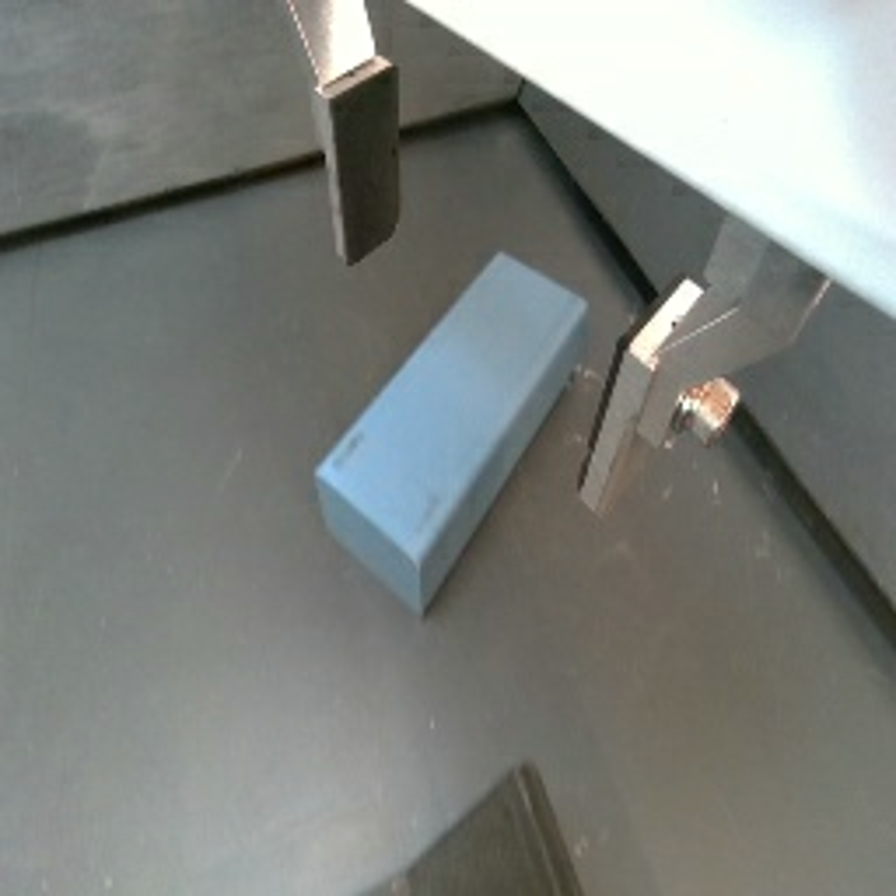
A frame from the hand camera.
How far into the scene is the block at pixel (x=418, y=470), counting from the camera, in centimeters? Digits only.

16.2

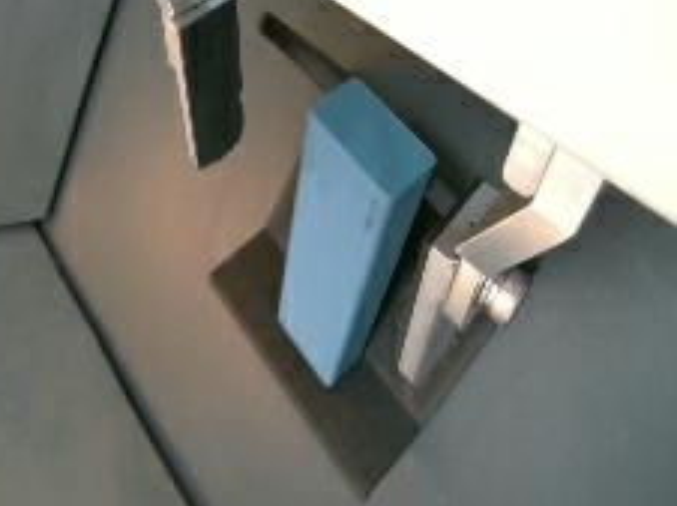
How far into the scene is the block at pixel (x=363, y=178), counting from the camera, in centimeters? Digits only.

15.3

